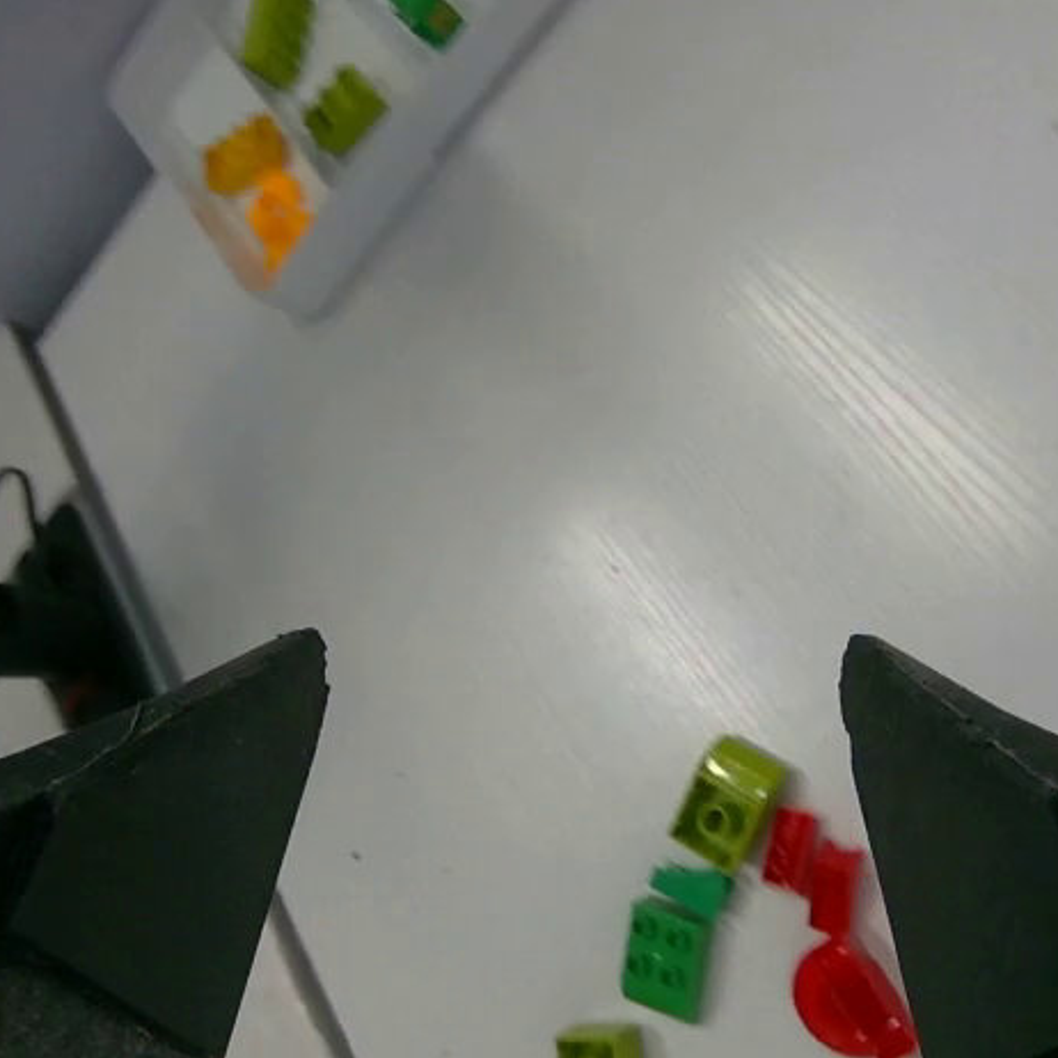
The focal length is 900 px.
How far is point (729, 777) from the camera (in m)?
0.378
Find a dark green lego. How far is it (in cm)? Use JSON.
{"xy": [667, 958], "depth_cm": 38.1}
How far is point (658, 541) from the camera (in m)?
0.430
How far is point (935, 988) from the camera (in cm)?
10.6
